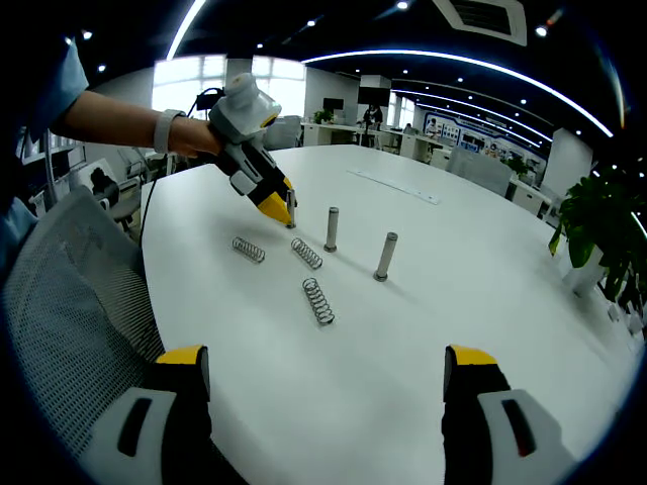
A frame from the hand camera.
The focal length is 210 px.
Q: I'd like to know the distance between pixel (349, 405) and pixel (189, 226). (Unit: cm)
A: 34.9 cm or so.
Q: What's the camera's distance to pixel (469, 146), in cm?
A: Somewhere near 509.0 cm.
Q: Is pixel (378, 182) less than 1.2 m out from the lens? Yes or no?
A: yes
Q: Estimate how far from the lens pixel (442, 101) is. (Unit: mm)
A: I'd estimate 5054 mm.
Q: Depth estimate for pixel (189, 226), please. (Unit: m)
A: Depth: 0.311 m.
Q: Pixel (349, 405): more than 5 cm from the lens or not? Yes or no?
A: yes
